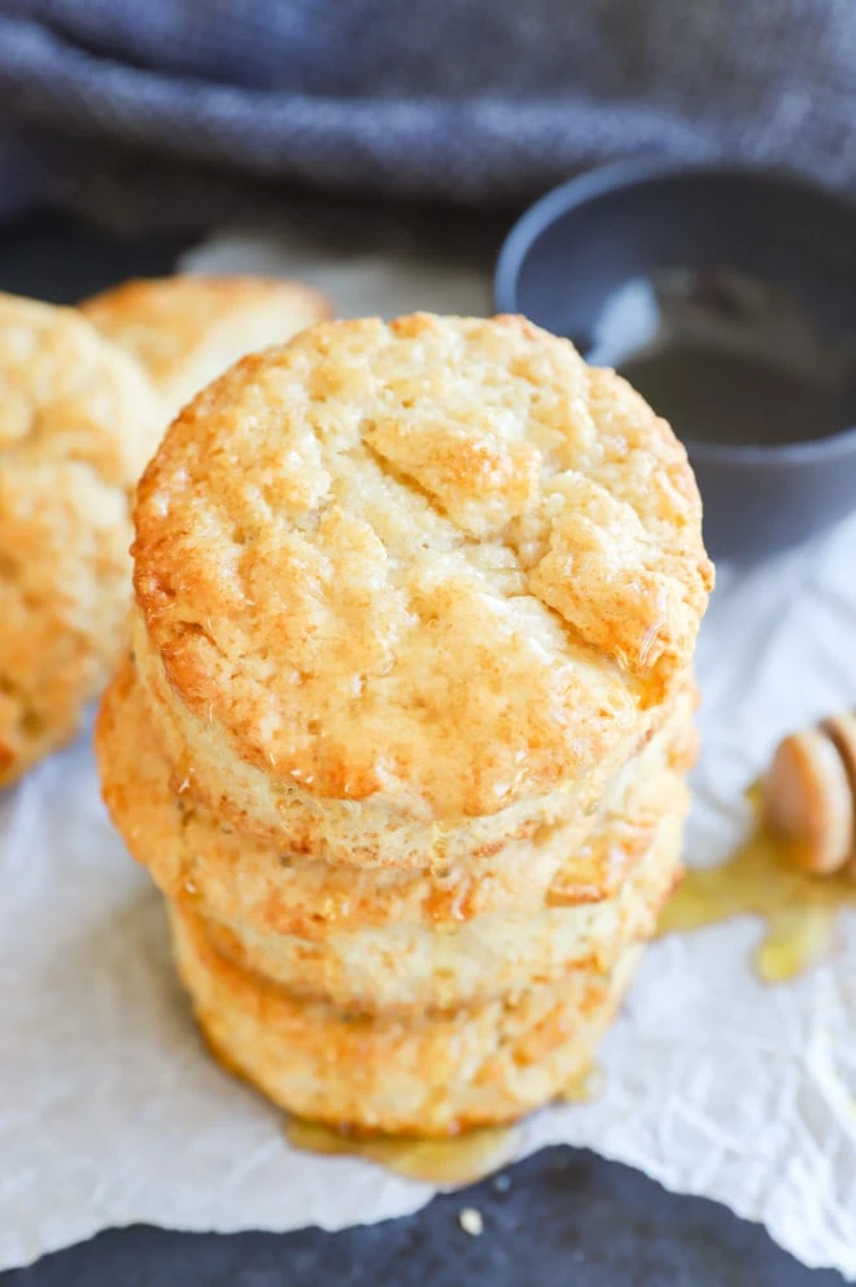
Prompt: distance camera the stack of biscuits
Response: 0.237 m from the camera.

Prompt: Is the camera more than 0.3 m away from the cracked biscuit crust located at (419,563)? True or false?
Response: False

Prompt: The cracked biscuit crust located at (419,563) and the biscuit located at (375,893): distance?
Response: Best guess: 0.041 m.

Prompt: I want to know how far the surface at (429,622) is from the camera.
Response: Close to 0.240 m.

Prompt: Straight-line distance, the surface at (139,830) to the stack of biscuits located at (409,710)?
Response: The distance is about 0.048 m.

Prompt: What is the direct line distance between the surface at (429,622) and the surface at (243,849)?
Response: Just about 0.040 m.

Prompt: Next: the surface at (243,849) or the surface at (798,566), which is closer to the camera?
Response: It's the surface at (243,849).

